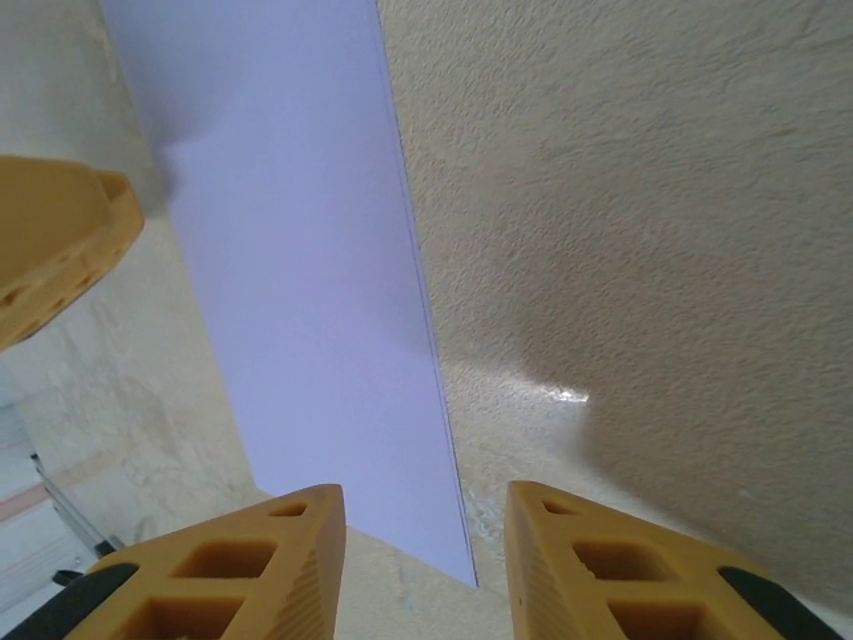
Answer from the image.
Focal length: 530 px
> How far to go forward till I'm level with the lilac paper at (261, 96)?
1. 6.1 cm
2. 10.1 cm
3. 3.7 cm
1. 6.1 cm
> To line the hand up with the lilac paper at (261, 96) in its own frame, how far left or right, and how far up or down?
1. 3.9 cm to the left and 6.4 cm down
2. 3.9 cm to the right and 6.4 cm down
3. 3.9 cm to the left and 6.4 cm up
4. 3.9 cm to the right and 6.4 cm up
3. 3.9 cm to the left and 6.4 cm up
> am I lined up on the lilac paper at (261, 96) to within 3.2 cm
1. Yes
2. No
2. No
